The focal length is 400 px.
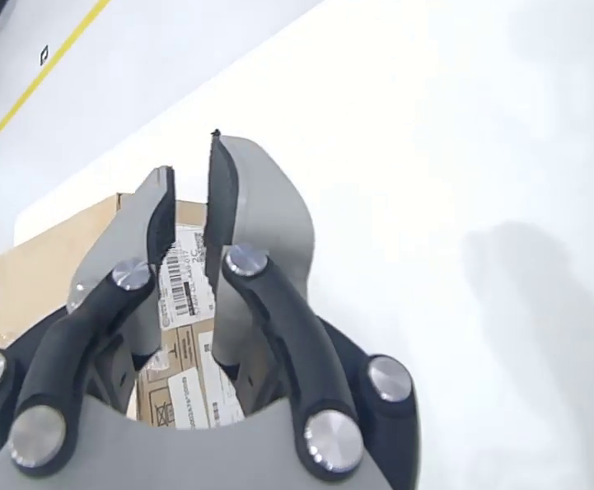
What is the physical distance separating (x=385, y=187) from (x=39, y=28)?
3.098 metres

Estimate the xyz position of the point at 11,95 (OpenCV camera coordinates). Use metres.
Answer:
(-2.178, -1.099, 2.463)

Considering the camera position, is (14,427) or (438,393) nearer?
(14,427)

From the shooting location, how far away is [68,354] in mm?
63

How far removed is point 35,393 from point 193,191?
0.421 metres

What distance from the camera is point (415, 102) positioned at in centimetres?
32.4

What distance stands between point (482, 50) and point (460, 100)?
0.039 meters

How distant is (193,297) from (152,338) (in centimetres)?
25.2

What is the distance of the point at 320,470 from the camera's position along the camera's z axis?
0.190ft

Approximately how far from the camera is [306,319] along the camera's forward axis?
0.081m

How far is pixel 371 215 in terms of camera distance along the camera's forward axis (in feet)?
1.143

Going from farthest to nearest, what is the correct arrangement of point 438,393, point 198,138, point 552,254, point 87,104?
point 87,104, point 198,138, point 438,393, point 552,254

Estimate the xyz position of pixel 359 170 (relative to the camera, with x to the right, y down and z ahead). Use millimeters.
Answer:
(51, -63, 352)

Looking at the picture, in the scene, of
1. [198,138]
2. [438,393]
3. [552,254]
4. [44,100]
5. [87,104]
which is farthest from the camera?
[44,100]

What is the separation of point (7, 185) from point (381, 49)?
9.530ft

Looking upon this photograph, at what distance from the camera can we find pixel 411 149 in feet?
1.076

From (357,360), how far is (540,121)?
10.66 inches

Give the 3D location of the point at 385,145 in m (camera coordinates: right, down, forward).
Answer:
(0.071, -0.082, 0.339)

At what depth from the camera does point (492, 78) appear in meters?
0.295

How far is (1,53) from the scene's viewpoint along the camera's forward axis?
8.939ft

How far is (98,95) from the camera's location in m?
1.770

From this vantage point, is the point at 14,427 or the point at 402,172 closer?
the point at 14,427

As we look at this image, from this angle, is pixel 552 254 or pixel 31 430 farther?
pixel 552 254
